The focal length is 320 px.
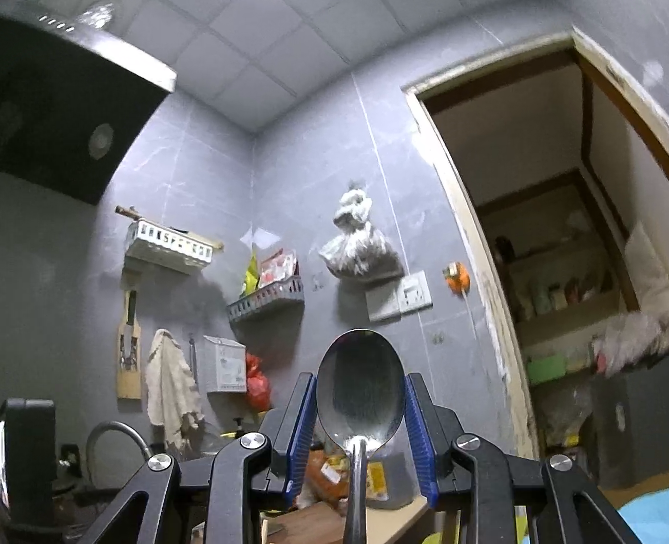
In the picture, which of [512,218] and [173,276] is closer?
[173,276]

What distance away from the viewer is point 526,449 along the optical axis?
0.512m

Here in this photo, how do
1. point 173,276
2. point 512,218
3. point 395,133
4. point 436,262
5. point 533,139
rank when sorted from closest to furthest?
point 436,262
point 173,276
point 395,133
point 533,139
point 512,218

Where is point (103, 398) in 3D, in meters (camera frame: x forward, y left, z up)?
(0.564, 0.563, -0.284)

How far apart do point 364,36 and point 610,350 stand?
158.5cm

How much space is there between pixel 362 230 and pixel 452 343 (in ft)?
1.202

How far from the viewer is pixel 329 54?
3.757 ft

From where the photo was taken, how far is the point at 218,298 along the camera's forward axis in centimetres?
99.3

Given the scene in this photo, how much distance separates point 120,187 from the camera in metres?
0.799

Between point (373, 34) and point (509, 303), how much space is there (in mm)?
1661

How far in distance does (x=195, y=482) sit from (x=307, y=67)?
1497mm

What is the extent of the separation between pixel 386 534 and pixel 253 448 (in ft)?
1.814

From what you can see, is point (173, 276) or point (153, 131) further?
point (153, 131)

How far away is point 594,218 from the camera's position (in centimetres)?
145.7

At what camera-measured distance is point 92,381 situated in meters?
0.555

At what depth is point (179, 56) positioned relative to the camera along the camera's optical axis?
1.005 metres

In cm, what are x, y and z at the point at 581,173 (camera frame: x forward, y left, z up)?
(154.6, -160.9, 70.0)

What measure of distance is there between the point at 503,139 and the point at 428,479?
204.5 cm

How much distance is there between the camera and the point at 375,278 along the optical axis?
0.799 metres

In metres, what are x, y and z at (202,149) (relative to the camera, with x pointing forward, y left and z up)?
(1.157, 0.549, 0.513)

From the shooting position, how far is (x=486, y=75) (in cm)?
88.2

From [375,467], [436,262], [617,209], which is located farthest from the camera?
[617,209]

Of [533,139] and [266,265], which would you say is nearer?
[266,265]
